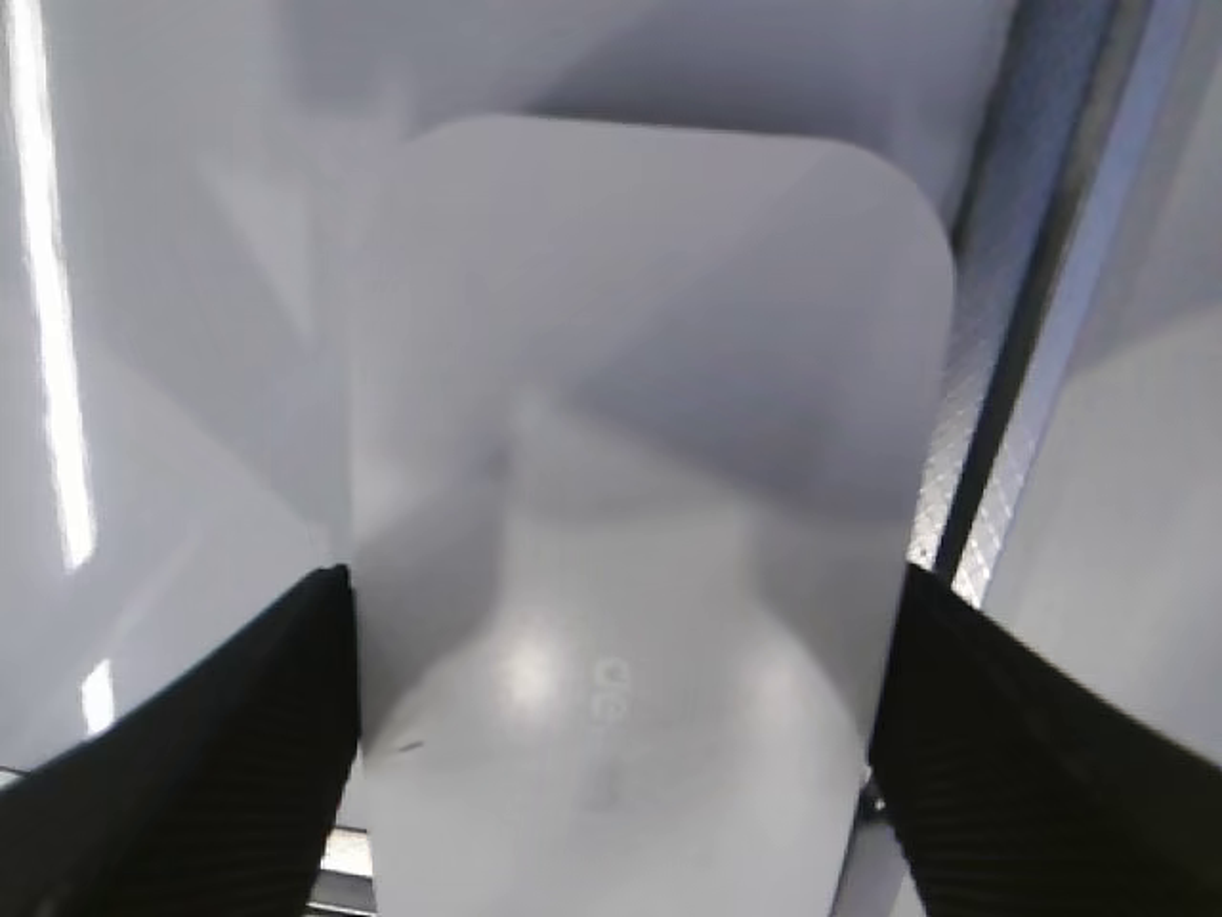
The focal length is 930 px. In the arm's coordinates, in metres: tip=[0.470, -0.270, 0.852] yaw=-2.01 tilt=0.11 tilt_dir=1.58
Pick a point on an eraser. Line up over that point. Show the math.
Eraser: at (648, 478)
Spot straight below the gripper: (606, 620)
Error right in the picture ≈ 0.006 m
Error up in the picture ≈ 0.028 m
Picture right, in the arm's axes = (cos(yaw), sin(yaw)) = (cos(-2.01), sin(-2.01)) = (-0.425, -0.905)
Picture up, in the arm's axes = (-sin(yaw), cos(yaw)) = (0.905, -0.425)
Move = error right × picture right + error up × picture up = 0.006 × (-0.425, -0.905) + 0.028 × (0.905, -0.425) = (0.023, -0.017) m
Target = tip + move = (0.470, -0.270) + (0.023, -0.017) = (0.493, -0.287) m
Distance to move = √(0.023² + (-0.017)²) = 0.029 m
Lined up to begin with (within 0.02 m)? 0.029 ≥ 0.02, so no
